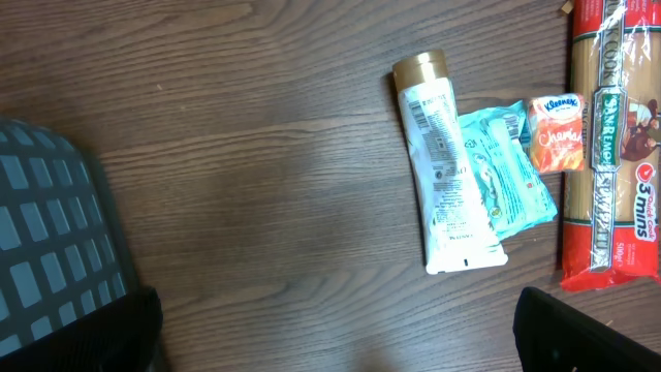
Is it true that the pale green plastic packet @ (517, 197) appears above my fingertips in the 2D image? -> yes
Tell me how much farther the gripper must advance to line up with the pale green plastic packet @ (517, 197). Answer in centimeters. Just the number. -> 20.9
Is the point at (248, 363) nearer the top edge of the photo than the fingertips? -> no
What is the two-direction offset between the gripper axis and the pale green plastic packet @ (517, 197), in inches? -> right 7.0, then down 3.0
